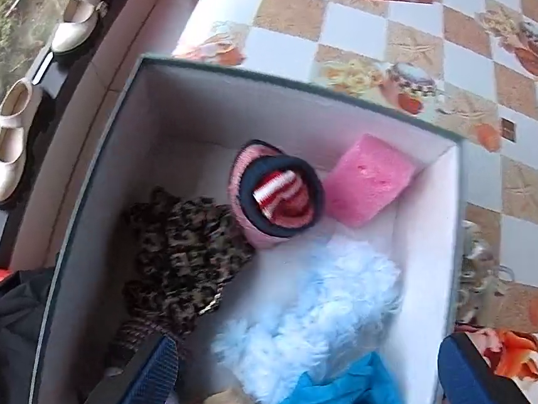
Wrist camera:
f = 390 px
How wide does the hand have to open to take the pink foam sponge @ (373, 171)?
~4.4 centimetres.
